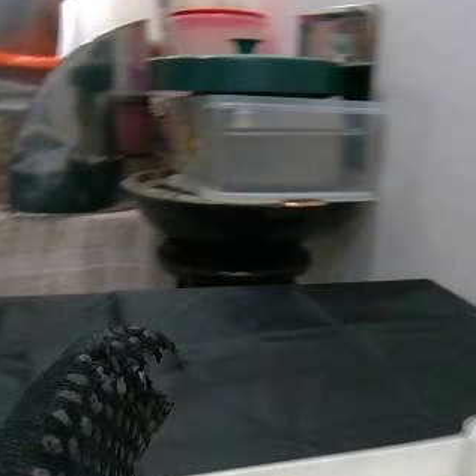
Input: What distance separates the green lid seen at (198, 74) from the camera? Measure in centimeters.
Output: 88.2cm from the camera.
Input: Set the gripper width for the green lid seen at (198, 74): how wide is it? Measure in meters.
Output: Roughly 0.054m.
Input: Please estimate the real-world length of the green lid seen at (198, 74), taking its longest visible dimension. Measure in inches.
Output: Probably 11.9in.
